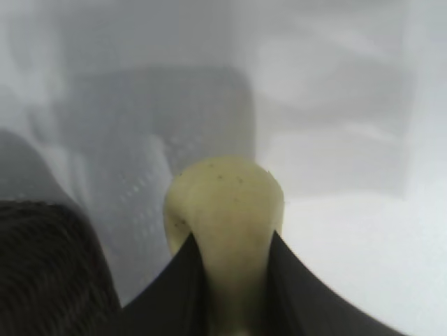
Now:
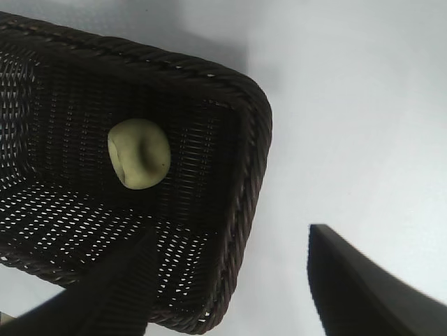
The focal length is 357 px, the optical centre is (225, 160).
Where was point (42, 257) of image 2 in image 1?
out of view
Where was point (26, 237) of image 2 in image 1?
out of view
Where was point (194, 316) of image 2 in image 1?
out of view
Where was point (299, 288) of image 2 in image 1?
out of view
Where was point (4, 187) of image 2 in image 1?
out of view
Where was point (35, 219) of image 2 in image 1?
out of view
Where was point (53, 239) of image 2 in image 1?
out of view
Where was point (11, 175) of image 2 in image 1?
out of view
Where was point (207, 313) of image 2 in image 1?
out of view
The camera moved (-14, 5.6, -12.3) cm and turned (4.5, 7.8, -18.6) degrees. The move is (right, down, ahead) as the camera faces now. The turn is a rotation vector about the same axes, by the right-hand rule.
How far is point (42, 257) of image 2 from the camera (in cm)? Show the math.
In image 1: out of view, so can't triangulate
Depth ≈ 29.4 cm
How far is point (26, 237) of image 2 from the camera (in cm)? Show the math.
In image 1: out of view, so can't triangulate
Depth ≈ 31.1 cm
